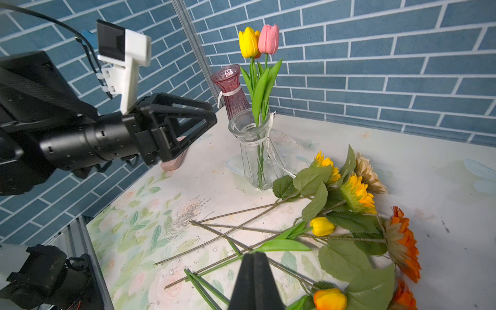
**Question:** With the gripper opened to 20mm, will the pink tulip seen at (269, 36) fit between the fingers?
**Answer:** Nope

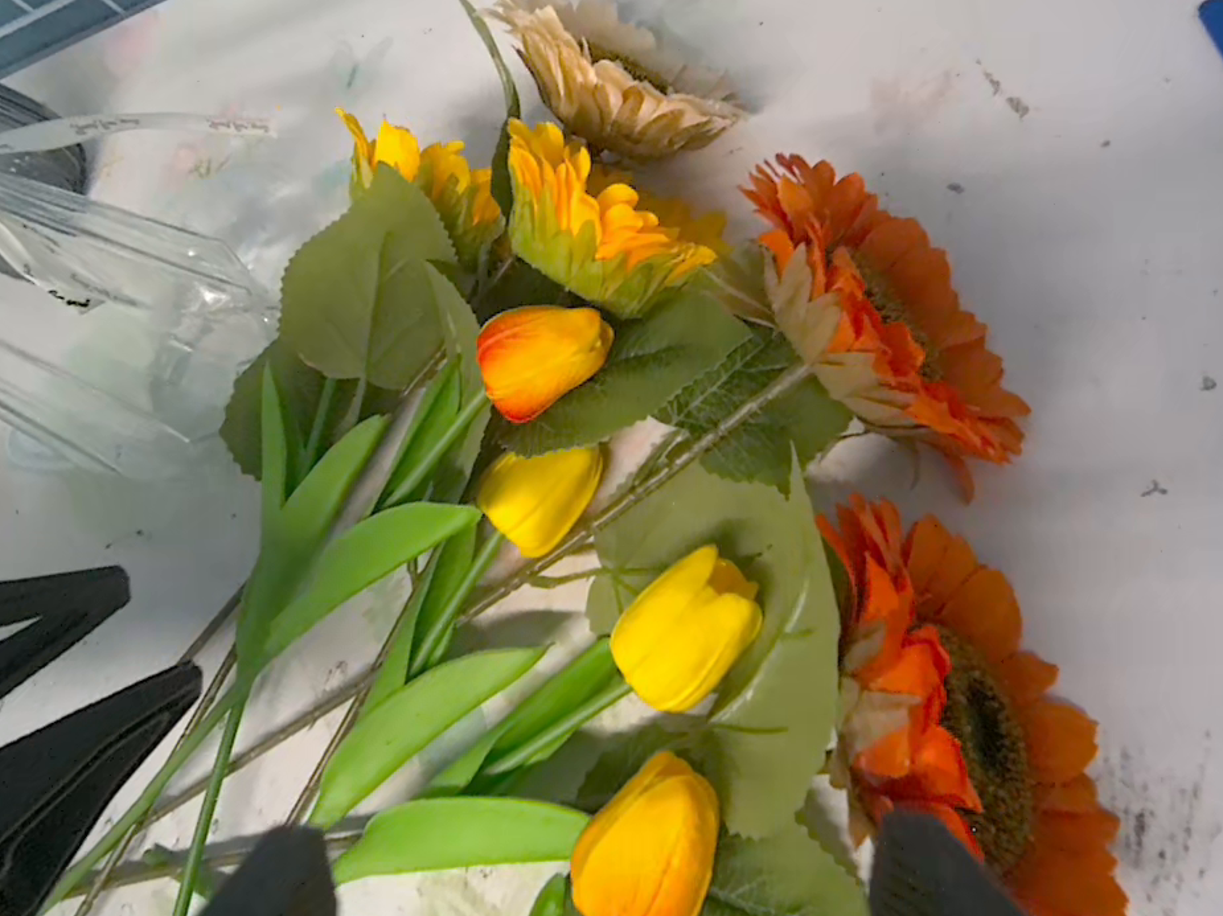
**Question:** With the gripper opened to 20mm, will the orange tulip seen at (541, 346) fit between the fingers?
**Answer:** Nope

